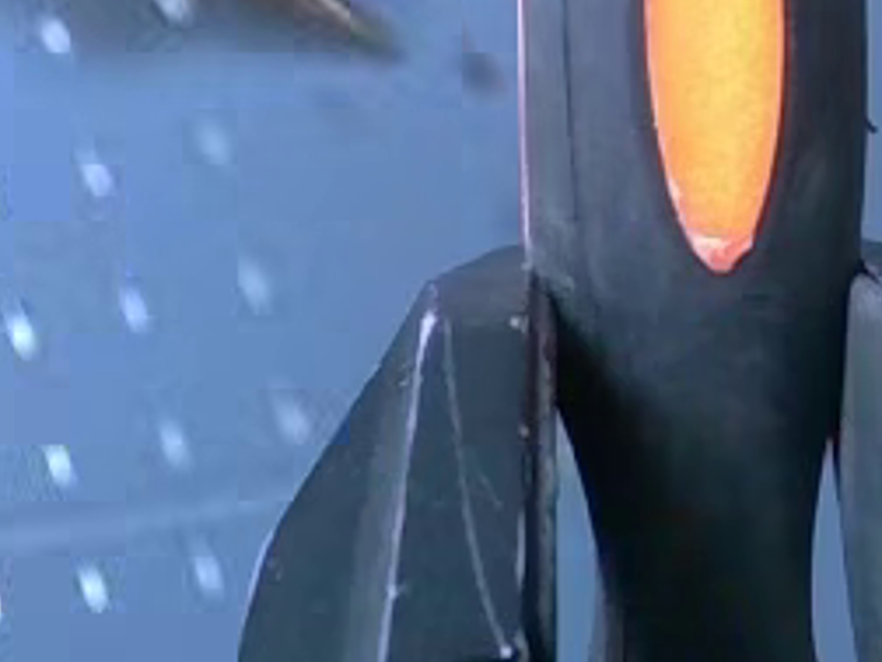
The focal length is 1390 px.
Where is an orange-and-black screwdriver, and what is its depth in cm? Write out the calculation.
Location: (694, 110)
Opposite edges: (527, 216), (860, 210)
Span in the image = √((860 - 527)² + (216 - 210)²) = 333 px
True span ≈ 2.2 cm
Depth = focal length · true span / span in the image = 1390 · 2.2 / 333 = 9.2 cm
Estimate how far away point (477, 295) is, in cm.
8.7
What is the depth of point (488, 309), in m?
0.085
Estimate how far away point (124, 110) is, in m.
0.218
